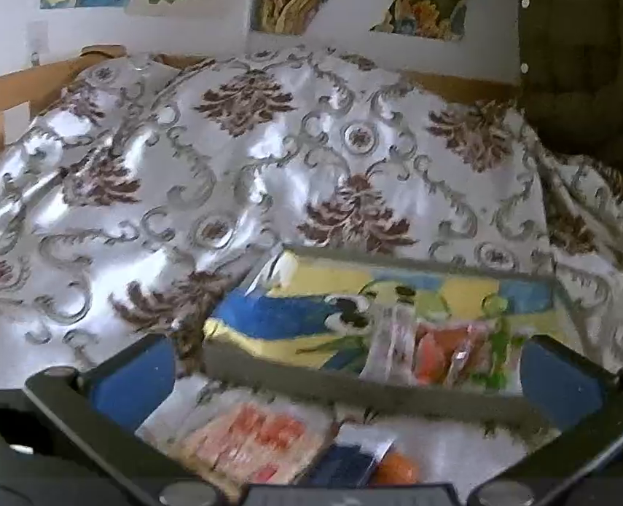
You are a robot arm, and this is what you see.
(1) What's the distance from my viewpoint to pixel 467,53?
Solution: 125.6 cm
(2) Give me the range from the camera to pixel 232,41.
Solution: 121.9 cm
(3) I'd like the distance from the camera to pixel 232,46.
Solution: 122.3 cm
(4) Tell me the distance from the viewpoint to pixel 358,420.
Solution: 43.0 cm
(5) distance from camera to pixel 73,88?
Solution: 89.8 cm
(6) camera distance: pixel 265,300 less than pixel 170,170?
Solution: yes
